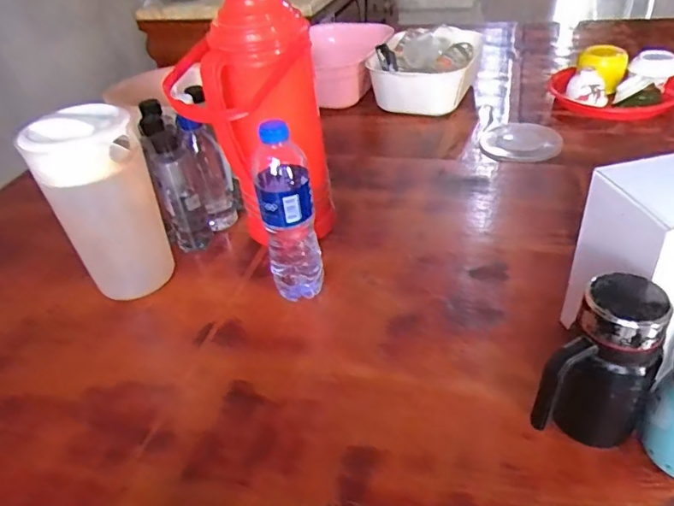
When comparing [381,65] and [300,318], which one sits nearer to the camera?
[300,318]

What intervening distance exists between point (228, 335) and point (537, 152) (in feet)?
2.093

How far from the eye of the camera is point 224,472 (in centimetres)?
50.5

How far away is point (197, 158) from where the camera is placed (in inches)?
30.76

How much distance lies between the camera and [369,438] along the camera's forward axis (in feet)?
1.738

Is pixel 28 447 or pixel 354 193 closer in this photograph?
pixel 28 447

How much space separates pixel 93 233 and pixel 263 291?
0.229 m

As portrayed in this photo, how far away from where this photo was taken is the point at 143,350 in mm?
677

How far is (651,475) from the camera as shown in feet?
1.520

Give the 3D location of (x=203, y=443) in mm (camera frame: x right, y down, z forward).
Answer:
(-136, 194, 541)

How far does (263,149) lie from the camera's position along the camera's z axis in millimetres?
577

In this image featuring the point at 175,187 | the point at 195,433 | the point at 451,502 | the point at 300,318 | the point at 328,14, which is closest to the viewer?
the point at 451,502

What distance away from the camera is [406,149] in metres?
1.154

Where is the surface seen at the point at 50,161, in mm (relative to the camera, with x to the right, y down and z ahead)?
(-328, -105, 606)

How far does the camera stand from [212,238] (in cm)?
81.6

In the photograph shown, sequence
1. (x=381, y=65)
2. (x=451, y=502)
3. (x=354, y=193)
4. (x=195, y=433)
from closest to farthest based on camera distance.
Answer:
(x=451, y=502) → (x=195, y=433) → (x=354, y=193) → (x=381, y=65)

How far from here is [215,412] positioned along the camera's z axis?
570 mm

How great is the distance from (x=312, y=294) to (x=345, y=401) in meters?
0.171

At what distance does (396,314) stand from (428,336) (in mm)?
57

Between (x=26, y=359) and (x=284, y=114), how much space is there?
449 millimetres

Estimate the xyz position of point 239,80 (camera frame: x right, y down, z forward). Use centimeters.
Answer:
(-12.0, -21.2, 65.2)

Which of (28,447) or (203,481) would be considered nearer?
(203,481)

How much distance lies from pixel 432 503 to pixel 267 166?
383mm
